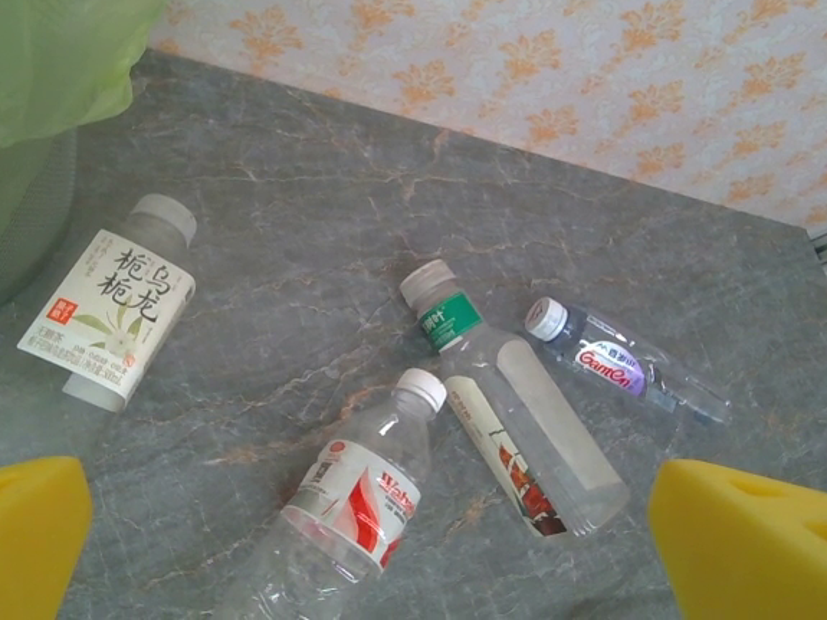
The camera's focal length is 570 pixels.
Out of the green-banded bottle at x=512, y=427 and the small purple-labelled bottle at x=620, y=364, the one positioned closer to the gripper's fingertips is the green-banded bottle.
For the white-labelled bottle at x=110, y=304 to get to the green-banded bottle at x=512, y=427, it must be dragged across the image to the right.
Toward the green-banded bottle at x=512, y=427, the white-labelled bottle at x=110, y=304 must move in the image in this vertical direction: down.
